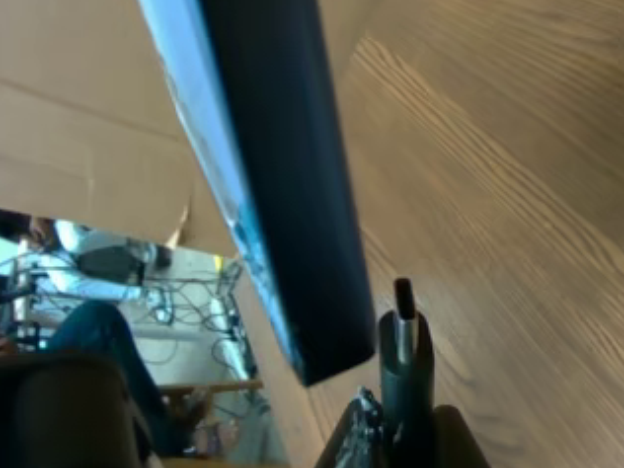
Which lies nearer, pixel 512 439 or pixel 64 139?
pixel 512 439

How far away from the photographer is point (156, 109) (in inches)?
31.66

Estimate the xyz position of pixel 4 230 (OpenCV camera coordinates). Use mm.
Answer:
(-1366, -25, 3181)

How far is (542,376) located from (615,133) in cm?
18.8

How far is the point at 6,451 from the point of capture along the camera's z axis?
11.15 inches

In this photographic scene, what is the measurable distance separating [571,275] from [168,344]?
9.955 feet

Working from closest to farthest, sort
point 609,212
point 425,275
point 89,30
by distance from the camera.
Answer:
point 609,212
point 425,275
point 89,30

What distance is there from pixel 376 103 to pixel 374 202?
0.127m

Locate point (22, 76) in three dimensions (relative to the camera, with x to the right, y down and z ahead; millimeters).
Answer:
(-305, -172, 741)

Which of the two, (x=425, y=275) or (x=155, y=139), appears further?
(x=155, y=139)

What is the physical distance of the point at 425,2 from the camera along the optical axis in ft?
2.328

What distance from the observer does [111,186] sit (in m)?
0.841

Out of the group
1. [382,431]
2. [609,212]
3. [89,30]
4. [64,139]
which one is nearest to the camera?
[382,431]

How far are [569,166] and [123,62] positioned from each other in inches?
20.53

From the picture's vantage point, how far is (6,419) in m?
0.296

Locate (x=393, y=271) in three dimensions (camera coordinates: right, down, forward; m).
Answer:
(0.084, 0.038, 0.645)

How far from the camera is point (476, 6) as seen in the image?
24.47 inches

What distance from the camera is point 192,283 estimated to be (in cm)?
338.3

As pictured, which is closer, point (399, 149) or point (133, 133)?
point (399, 149)

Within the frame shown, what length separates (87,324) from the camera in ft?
6.951

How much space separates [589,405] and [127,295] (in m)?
3.290

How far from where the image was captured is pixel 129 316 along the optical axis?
344.2 centimetres

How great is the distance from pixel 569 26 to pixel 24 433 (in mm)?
471
